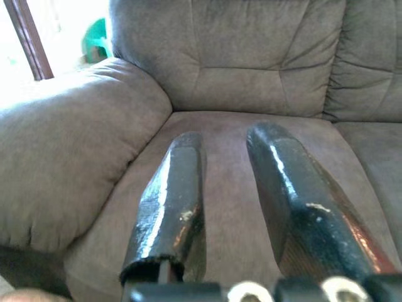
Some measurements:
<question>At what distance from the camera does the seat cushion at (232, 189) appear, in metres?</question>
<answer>0.437 m</answer>
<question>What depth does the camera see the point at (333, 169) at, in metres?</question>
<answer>0.489 m</answer>
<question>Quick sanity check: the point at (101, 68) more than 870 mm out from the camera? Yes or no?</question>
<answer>No</answer>
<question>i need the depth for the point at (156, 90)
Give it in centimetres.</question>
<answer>71.4 cm</answer>
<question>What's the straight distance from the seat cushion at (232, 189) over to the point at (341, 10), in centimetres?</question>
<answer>57.9 cm</answer>
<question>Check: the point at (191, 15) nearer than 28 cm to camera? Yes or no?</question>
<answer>No</answer>
